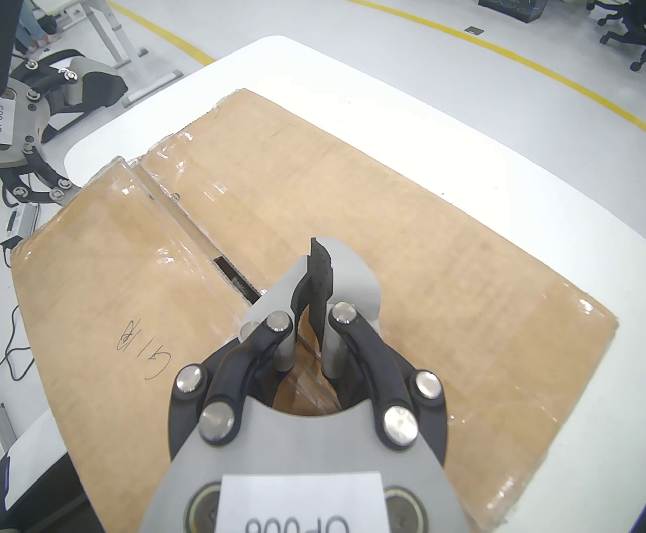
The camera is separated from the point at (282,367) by 3.5 inches.
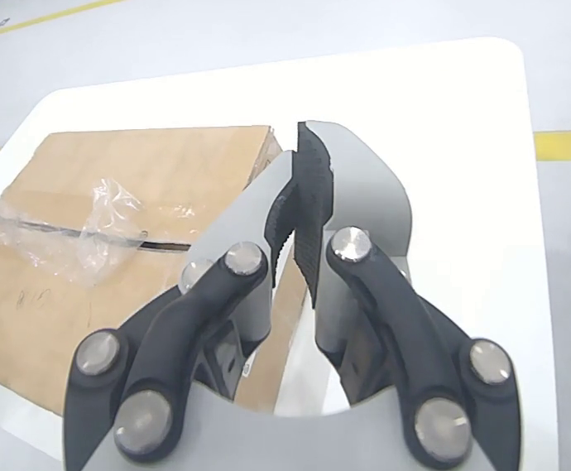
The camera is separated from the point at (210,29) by 78.7 inches.
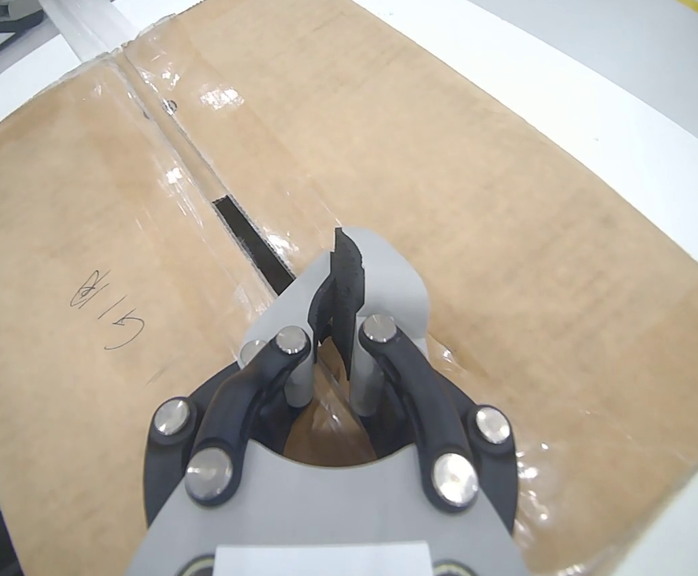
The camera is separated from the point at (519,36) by 14.1 inches.
